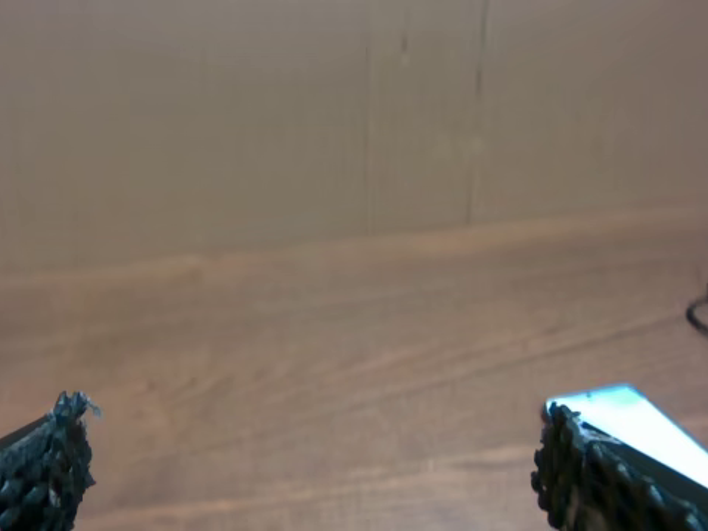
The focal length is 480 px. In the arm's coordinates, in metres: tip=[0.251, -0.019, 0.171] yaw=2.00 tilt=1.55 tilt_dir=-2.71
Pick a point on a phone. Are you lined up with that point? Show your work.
Phone: at (615, 407)
Spot straight below the gripper: below the image
Offset right in the image: about 0.205 m
Offset up in the image: about 0.184 m
Image right, in the arm's axes = (cos(yaw), sin(yaw)) = (cos(2.00), sin(2.00)) = (-0.416, 0.909)
Image up, in the arm's axes = (-sin(yaw), cos(yaw)) = (-0.909, -0.416)
Move = offset right * image right + offset up * image up = 0.205 * (-0.416, 0.909) + 0.184 * (-0.909, -0.416) = (-0.253, 0.110) m
Goal = tip + move = (0.251, -0.019) + (-0.253, 0.110) = (-0.002, 0.091) m
Distance to move = sqrt((-0.253)^2 + 0.110^2) = 0.276 m
Lined up (within 0.02 m)? 0.276 >= 0.02, so no
